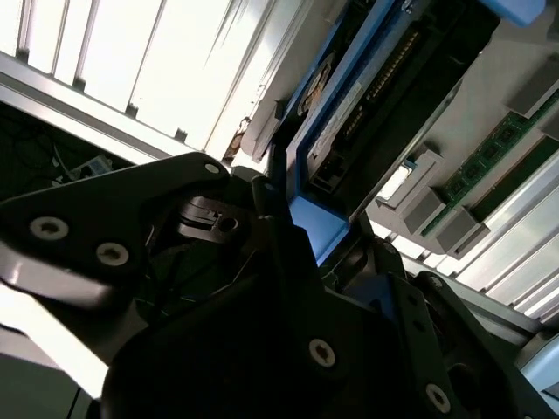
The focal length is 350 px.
Input: If you measured straight from the spot at pixel (76, 281) to the spot at pixel (191, 24) with a ruler, what would you get? Use centimeters. A rough figure will do.
Output: Best guess: 21 cm.
Input: What distance is the spot at pixel (192, 120) from the camera at? Use centimeters. A rough figure will do.
Output: The spot at pixel (192, 120) sits about 26 cm away.
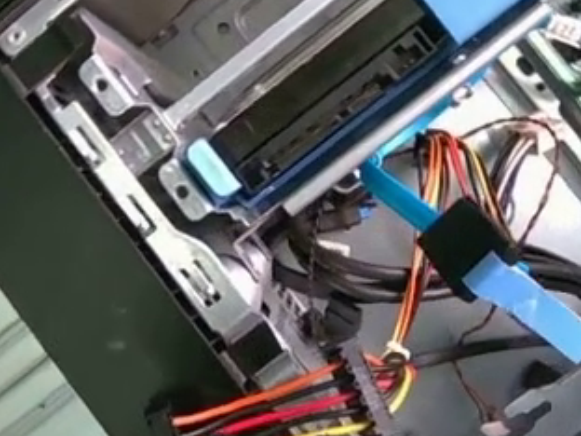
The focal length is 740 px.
Input: If you measured straight from the spot at pixel (30, 69) to the spot at pixel (416, 47) with a ruler, what would you get? Use centimeters. A rough figure will do.
Output: Best guess: 10 cm.
Input: What distance is the spot at pixel (30, 69) from the camera at? Use centimeters. A rough figure will do.
Output: The spot at pixel (30, 69) sits about 18 cm away.
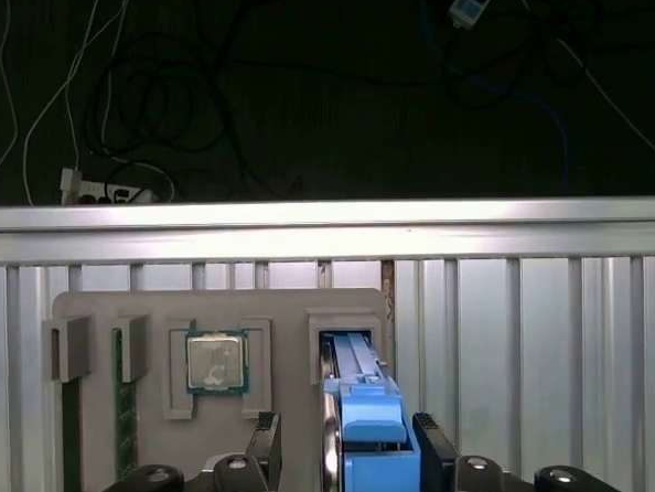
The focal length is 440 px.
Input: If you measured straight from the spot at pixel (266, 233) to the spot at pixel (321, 169) with a ruler, what would you get? Use centimeters. A rough figure will do.
Output: Best guess: 86 cm.
Input: What distance is the spot at pixel (266, 233) from the camera at? Use centimeters. A rough figure will do.
Output: The spot at pixel (266, 233) sits about 28 cm away.
